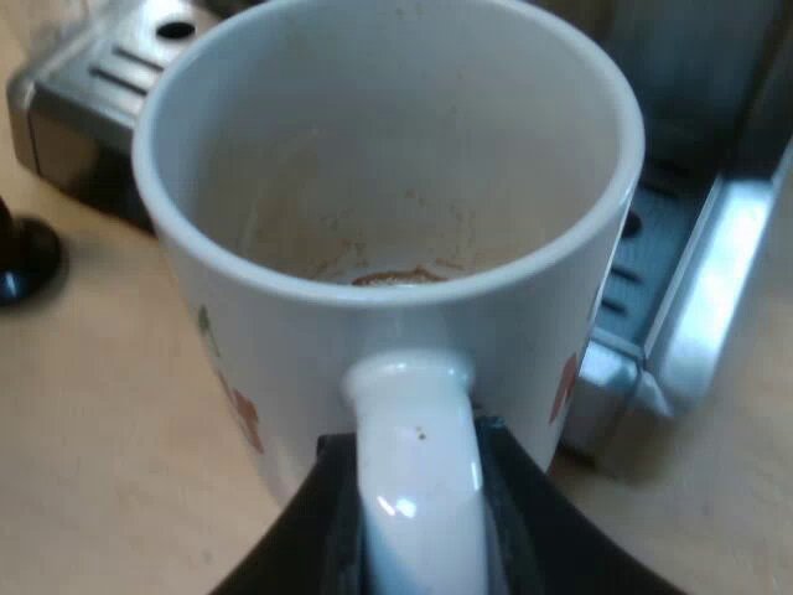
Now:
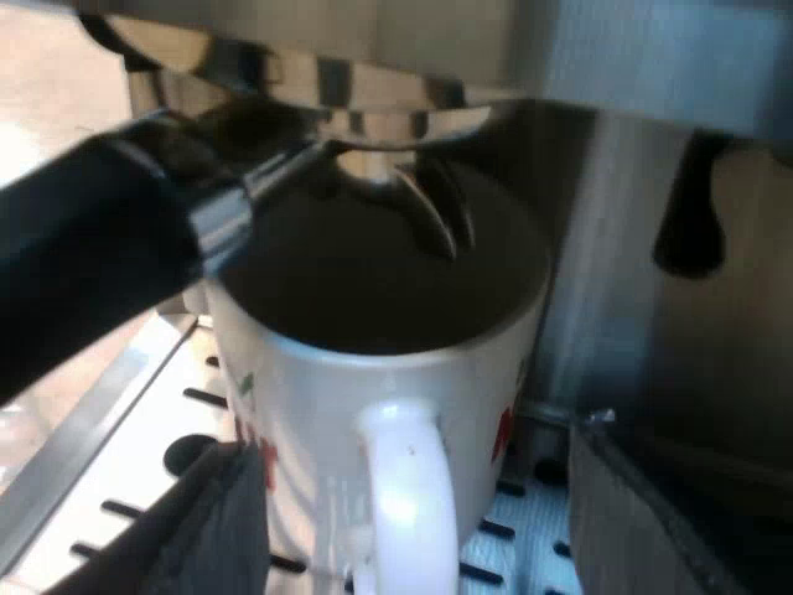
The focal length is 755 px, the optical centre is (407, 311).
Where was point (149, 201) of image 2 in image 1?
out of view
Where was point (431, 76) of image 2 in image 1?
out of view
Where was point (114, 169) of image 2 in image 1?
out of view
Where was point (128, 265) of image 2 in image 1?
out of view
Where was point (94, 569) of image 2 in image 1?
on the gripper
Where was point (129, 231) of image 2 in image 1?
out of view
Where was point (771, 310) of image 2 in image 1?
out of view
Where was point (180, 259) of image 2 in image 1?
out of view
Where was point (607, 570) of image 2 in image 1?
on the gripper
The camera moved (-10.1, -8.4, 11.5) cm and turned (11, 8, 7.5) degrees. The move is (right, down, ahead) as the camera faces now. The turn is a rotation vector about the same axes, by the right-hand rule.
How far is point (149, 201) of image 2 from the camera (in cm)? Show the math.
Same point in image 1: out of view, so can't triangulate
Depth by eye ~ 11.0 cm
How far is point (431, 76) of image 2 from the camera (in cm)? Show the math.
Same point in image 1: out of view, so can't triangulate
Depth by eye ~ 8.0 cm
